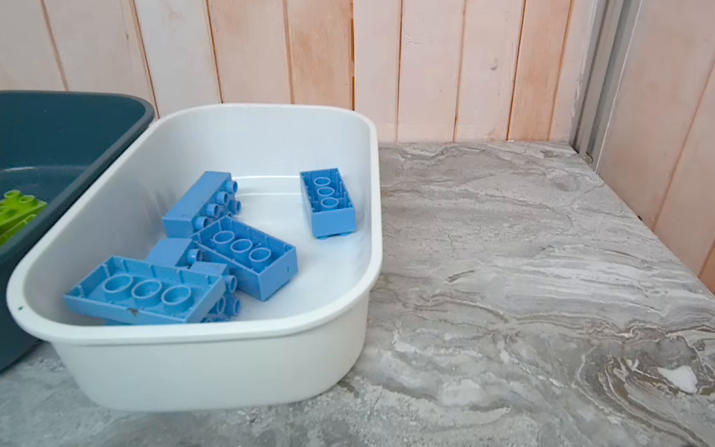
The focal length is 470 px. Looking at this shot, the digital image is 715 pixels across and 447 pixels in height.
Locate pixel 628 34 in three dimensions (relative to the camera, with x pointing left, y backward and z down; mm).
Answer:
(-300, -462, -196)

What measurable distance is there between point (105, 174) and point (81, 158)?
0.17 metres

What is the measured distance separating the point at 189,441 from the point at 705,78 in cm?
46.9

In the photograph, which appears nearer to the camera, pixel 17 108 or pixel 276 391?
pixel 276 391

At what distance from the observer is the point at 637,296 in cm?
30.2

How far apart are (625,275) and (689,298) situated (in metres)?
0.04

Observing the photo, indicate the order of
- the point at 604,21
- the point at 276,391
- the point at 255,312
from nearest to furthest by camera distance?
the point at 276,391
the point at 255,312
the point at 604,21

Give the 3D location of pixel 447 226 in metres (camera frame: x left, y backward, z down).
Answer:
(-0.077, -0.382, 0.002)

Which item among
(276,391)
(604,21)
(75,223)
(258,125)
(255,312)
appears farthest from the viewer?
(604,21)

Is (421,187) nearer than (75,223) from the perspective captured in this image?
No

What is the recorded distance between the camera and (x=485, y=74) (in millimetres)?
505

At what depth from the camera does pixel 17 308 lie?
225 mm

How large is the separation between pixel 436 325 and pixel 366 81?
0.31m

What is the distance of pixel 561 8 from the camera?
1.542 ft

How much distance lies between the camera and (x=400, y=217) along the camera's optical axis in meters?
0.39

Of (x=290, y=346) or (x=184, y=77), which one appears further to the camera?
(x=184, y=77)

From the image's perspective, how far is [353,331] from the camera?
236mm

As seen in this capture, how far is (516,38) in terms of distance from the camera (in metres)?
0.49

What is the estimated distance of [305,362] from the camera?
0.23 metres

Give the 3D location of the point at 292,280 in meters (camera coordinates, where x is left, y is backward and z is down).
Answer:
(0.041, -0.330, 0.036)

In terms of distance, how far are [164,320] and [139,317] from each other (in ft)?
0.05

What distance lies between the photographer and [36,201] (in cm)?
39.6

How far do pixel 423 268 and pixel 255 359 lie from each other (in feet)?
0.50
